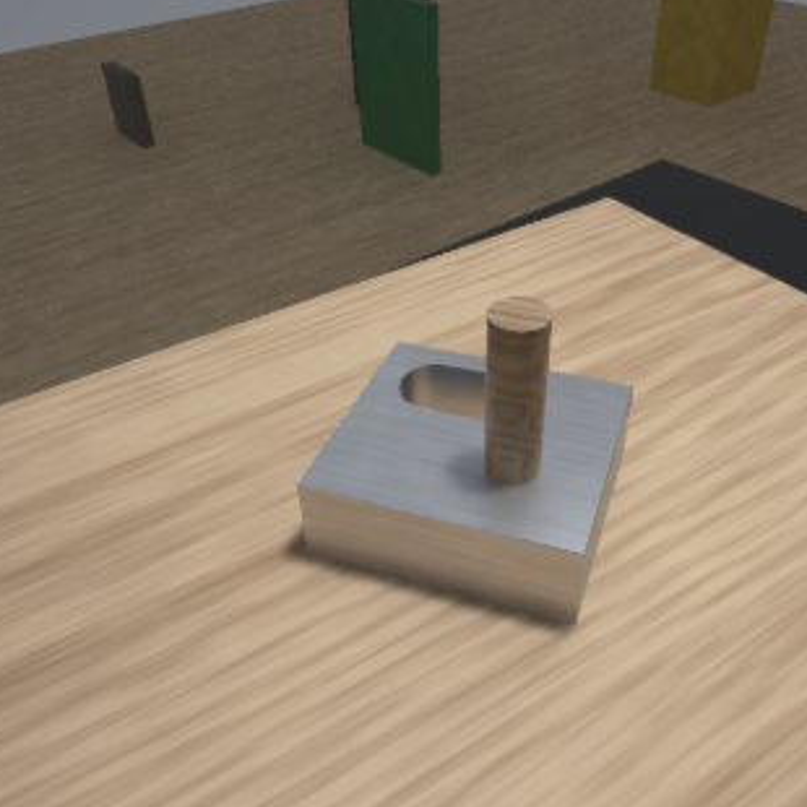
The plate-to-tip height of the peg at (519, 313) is 6.6 cm.
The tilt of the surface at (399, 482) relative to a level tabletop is 0°.
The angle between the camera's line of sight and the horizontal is 38°.
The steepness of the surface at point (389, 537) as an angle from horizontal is 90°.
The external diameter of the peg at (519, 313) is 2.1 cm.
